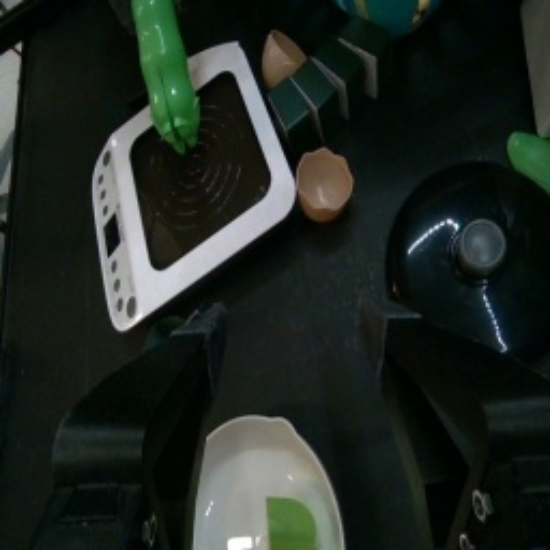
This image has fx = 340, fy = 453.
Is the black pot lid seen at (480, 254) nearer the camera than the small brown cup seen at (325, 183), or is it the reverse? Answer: the black pot lid
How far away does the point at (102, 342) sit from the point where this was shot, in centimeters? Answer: around 30.6 centimeters
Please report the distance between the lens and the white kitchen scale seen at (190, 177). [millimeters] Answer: around 287 millimeters
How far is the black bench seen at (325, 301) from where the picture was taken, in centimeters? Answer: around 25.6 centimeters
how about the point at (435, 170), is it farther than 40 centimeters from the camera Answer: no
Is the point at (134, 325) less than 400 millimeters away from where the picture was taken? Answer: yes
